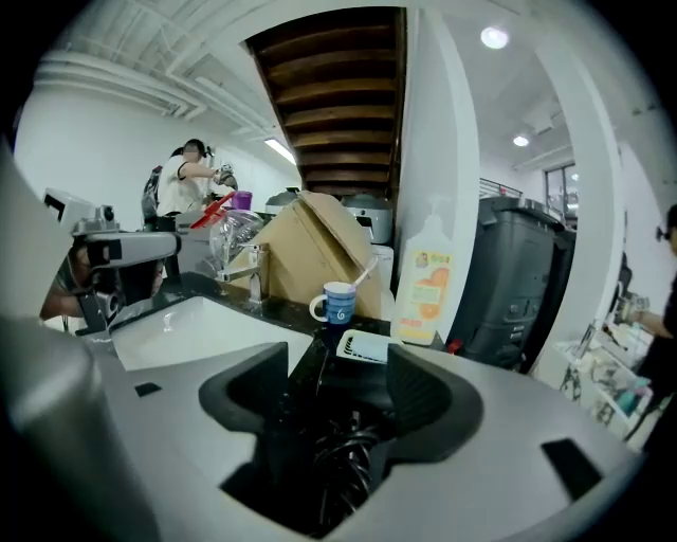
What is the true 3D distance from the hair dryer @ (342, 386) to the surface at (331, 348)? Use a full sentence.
A string stretched from the hair dryer @ (342, 386) to the surface at (331, 348) would measure 3.3 inches.
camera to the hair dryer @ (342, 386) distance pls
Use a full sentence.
The hair dryer @ (342, 386) has a depth from the camera of 8.1 inches.
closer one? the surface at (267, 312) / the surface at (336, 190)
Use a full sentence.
Of the surface at (267, 312) and the surface at (336, 190), the shallower in depth is the surface at (267, 312).
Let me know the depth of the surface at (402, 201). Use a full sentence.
The distance from the camera to the surface at (402, 201) is 70.9 inches.
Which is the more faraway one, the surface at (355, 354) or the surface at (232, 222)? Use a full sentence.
Given the surface at (355, 354) and the surface at (232, 222), the farther one from the lens is the surface at (232, 222).
